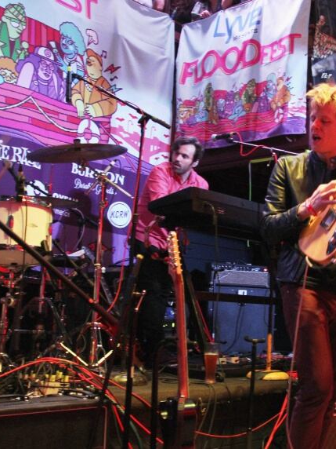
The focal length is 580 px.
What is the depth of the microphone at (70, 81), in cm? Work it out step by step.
Edges: (71, 63), (66, 102)
Real size parallel to the image plane ≈ 27.4 cm
Size in pixels = √((71 − 66)² + (102 − 63)²) = 39 px
Depth = focal length × real size ÷ size in pixels = 580 × 27.4 ÷ 39 = 407.5 cm
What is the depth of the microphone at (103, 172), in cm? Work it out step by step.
Edges: (114, 159), (85, 192)
Real size parallel to the image plane ≈ 34.0 cm
Size in pixels = √((114 − 85)² + (192 − 159)²) = 44 px
Depth = focal length × real size ÷ size in pixels = 580 × 34.0 ÷ 44 = 448.2 cm
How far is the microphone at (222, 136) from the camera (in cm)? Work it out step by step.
Edges: (211, 136), (234, 136)
Real size parallel to the image plane ≈ 15.1 cm
Size in pixels = 234 − 211 = 23 px
Depth = focal length × real size ÷ size in pixels = 580 × 15.1 ÷ 23 = 380.8 cm
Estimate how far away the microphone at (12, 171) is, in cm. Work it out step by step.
Edges: (5, 160), (22, 182)
Real size parallel to the image plane ≈ 16.9 cm
Size in pixels = √((22 − 5)² + (182 − 160)²) = 28 px
Depth = focal length × real size ÷ size in pixels = 580 × 16.9 ÷ 28 = 350.1 cm
